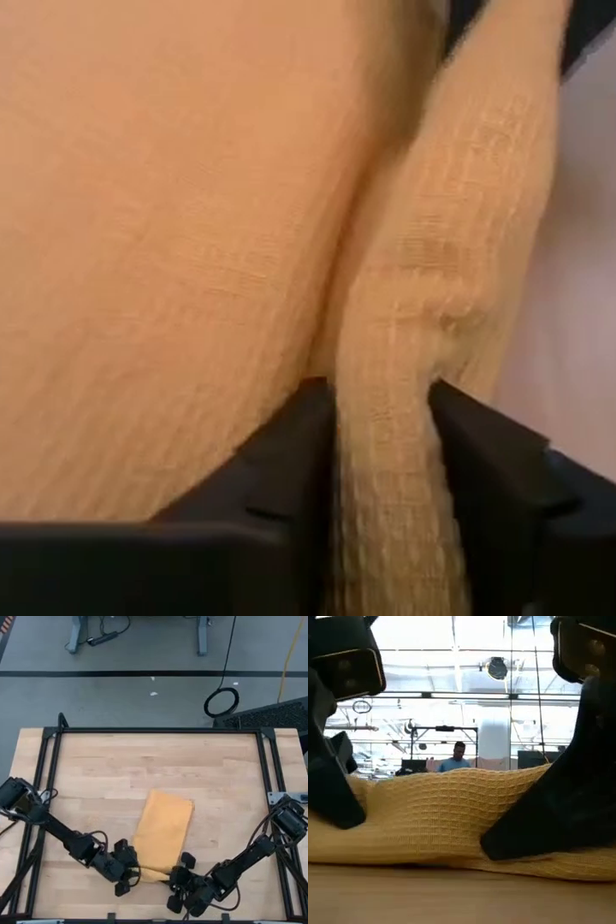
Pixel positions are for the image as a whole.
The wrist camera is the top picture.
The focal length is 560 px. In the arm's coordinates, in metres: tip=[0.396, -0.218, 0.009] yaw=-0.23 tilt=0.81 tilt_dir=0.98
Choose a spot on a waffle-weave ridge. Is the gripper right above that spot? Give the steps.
Waffle-weave ridge: at (391, 462)
Spot straight below the gripper: (369, 410)
Gap right in the image ≈ -0.003 m
Gap up in the image ≈ -0.012 m
Image right, in the arm's axes = (cos(yaw), sin(yaw)) = (cos(-0.23), sin(-0.23)) = (0.974, -0.228)
Image up, in the arm's axes = (-sin(yaw), cos(yaw)) = (0.228, 0.974)
Move = gap right * image right + gap up * image up = -0.003 * (0.974, -0.228) + (-0.012) * (0.228, 0.974) = (-0.006, -0.011) m
Target = tip + move = (0.396, -0.218) + (-0.006, -0.011) = (0.390, -0.229) m
Distance to move = sqrt((-0.006)^2 + (-0.011)^2) = 0.013 m
Lined up (within 0.02 m)? 0.013 < 0.02, so yes
